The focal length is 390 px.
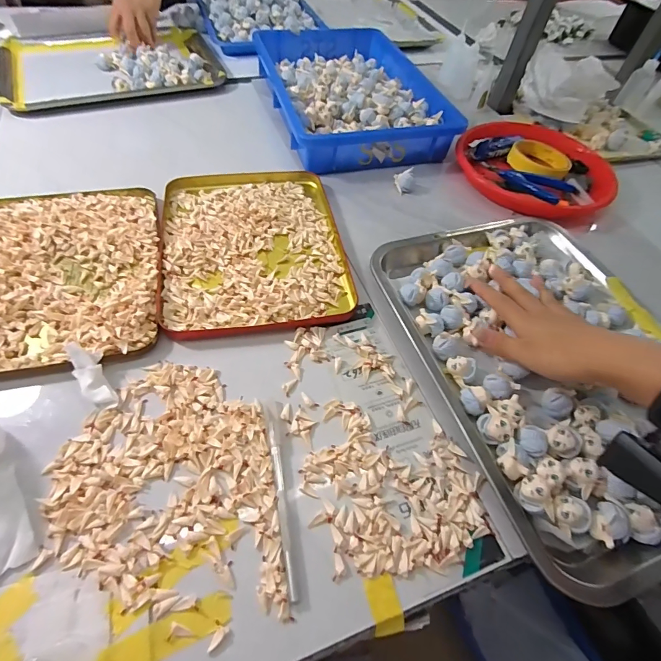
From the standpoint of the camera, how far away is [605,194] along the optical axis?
0.535 metres

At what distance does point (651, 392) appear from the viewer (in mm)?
255

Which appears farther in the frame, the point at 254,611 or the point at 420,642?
the point at 420,642

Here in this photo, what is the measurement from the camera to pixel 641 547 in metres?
0.302

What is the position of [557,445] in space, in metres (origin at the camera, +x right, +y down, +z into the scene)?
(0.179, 0.091, 0.322)

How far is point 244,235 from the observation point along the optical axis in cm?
45.4

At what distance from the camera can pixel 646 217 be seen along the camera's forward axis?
0.581 metres

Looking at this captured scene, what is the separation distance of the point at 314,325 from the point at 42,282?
0.281 metres

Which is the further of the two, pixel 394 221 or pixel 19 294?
pixel 394 221

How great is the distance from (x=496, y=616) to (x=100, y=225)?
1051mm

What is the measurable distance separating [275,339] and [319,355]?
46 mm

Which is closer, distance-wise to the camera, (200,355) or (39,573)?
(39,573)

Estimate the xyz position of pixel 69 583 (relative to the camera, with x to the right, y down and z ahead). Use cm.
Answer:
(-17.2, 16.6, 25.8)

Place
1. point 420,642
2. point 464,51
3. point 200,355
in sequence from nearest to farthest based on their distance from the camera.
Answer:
point 200,355 → point 464,51 → point 420,642

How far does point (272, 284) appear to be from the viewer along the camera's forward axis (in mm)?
419

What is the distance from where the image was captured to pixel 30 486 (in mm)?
289

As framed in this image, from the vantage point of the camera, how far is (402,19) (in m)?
0.877

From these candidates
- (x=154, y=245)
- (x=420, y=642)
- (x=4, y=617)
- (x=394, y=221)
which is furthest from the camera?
(x=420, y=642)

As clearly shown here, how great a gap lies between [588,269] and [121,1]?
0.852 meters

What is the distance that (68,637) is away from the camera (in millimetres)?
238

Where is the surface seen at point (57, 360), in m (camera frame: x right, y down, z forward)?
(-0.246, 0.026, 0.346)

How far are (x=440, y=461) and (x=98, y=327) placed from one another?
32.7 centimetres

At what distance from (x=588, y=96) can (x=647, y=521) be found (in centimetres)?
60.5
